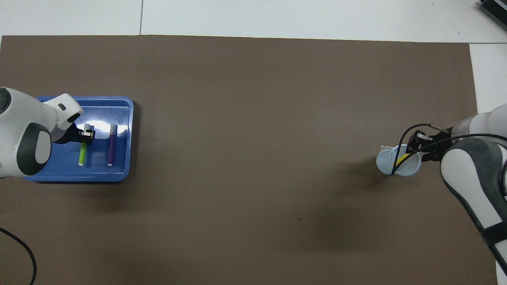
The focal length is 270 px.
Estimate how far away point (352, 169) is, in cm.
88.0
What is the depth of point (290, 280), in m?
0.822
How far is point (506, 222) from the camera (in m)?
0.384
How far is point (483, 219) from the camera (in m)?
0.416
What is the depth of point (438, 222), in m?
0.853
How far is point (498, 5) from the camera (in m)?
0.908
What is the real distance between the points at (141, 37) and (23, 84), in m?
0.413
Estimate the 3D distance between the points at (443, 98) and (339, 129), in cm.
36.6
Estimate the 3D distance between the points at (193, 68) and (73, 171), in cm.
50.5
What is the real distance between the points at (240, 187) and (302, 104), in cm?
34.2
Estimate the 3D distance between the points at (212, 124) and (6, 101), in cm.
50.4
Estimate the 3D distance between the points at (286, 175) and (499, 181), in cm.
52.8
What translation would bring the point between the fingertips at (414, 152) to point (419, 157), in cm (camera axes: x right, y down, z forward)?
2.4, 1.4, 1.5
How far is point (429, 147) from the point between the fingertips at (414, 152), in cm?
9.4
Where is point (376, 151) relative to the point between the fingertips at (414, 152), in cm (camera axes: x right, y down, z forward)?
-5.6, 0.1, 11.6
